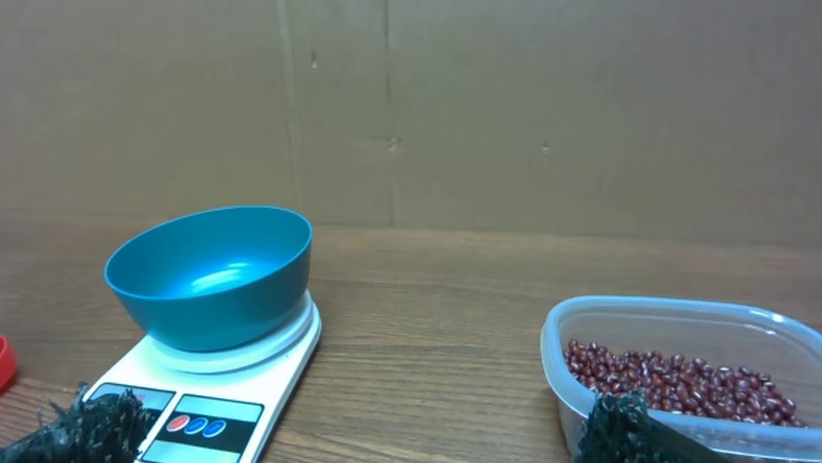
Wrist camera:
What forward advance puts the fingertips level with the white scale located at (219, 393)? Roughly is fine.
19cm.
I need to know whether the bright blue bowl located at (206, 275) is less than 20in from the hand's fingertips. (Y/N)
Y.
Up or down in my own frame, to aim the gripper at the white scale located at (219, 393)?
Down.
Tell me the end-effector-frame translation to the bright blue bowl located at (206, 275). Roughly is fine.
16cm left; 14cm down; 33cm forward.
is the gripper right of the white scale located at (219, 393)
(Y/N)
Y.
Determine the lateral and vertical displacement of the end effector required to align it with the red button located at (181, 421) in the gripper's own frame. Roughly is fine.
13cm left; 17cm down.
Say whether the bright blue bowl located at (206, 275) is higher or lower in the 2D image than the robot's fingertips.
Higher.
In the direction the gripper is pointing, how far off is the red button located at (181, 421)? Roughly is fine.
17cm.
